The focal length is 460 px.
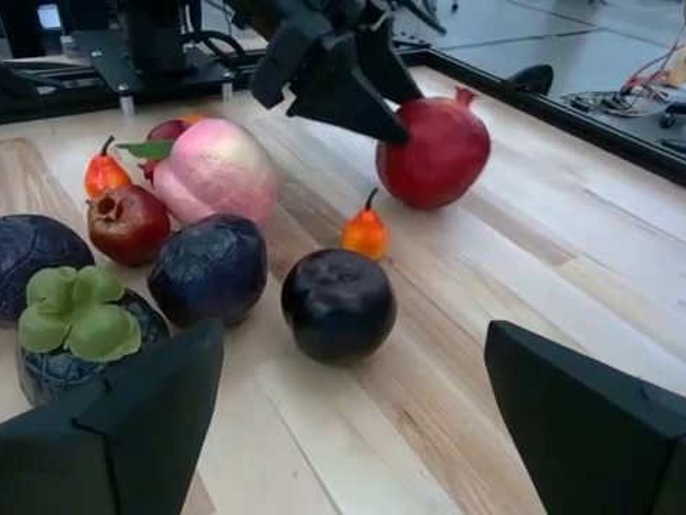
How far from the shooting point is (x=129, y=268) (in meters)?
0.278

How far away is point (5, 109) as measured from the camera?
0.394 m

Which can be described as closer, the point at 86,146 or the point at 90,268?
the point at 90,268

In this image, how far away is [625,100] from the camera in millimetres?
3314

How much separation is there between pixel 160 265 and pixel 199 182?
0.227 feet

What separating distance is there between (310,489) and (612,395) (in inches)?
5.99

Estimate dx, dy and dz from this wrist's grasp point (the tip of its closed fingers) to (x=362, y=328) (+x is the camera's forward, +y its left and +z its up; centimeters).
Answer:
(10.5, -0.5, -1.3)

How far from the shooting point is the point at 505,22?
4.719 meters

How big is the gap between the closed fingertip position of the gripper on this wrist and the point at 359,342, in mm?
110

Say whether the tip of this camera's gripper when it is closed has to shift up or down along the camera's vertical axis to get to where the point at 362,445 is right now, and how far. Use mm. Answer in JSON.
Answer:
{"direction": "down", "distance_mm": 66}

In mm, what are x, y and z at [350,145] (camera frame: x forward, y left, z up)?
(445, -7, 106)

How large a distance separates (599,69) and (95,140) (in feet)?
14.013

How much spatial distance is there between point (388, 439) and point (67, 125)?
1.301 ft

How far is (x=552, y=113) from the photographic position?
54.2 cm

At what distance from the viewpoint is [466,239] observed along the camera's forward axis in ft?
1.136

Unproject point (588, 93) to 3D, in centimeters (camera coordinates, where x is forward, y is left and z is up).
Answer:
(330.8, -168.0, 112.6)

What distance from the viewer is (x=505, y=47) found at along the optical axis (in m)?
4.012

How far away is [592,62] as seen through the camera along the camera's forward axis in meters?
3.905

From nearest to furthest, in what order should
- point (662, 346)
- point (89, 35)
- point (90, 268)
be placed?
point (90, 268) < point (662, 346) < point (89, 35)

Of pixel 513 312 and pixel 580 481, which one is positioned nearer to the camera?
pixel 580 481

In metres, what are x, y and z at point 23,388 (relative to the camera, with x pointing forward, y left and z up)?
(0.181, 0.131, -0.054)

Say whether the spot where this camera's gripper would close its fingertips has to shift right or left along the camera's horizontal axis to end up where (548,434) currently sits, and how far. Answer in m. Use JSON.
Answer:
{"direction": "right", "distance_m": 0.033}

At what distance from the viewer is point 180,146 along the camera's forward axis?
0.274 m

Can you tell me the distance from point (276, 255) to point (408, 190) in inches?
4.15

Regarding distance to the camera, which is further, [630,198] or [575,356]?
[630,198]

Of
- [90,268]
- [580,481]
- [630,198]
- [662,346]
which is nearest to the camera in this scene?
[580,481]

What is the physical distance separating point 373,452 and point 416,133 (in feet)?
0.677
